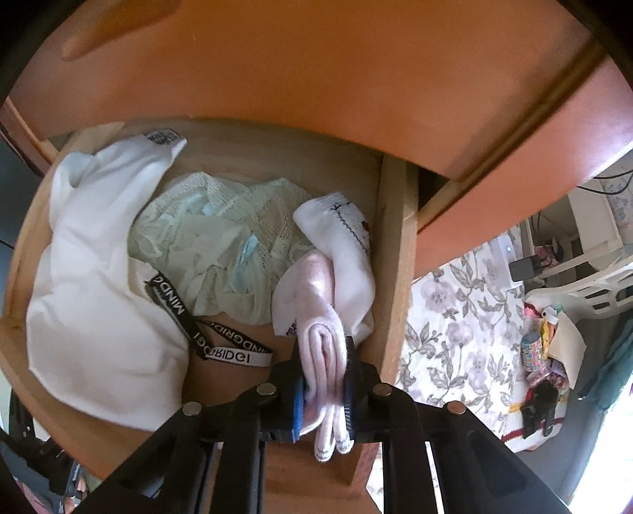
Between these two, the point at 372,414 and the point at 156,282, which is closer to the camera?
the point at 372,414

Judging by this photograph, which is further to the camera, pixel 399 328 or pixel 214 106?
pixel 399 328

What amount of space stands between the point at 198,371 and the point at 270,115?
0.557 ft

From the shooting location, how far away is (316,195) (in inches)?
8.18

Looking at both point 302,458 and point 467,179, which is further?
point 302,458

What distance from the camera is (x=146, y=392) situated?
0.10 metres

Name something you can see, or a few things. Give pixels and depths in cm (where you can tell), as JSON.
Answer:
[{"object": "folded pale pink cloth", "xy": [320, 316]}, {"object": "big white cloth", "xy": [99, 269]}, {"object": "open reddish-brown wooden drawer", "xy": [393, 253], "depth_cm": 14.6}, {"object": "crumpled pale green lacy cloth", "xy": [222, 241], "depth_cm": 16.4}]

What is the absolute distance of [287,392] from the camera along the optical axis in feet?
0.26

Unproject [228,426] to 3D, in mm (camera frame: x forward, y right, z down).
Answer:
(58, -27, 44)

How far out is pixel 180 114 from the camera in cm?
9.4

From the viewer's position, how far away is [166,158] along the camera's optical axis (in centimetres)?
16.8

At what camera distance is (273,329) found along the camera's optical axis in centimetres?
17.1

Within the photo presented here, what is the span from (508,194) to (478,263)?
0.40 metres

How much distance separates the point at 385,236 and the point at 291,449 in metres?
0.17

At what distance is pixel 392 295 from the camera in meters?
0.13

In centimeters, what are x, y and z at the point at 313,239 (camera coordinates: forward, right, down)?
(16.7, -0.5, -2.7)

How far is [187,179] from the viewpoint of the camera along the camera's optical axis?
0.16 m

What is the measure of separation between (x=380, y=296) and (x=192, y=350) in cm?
13.9
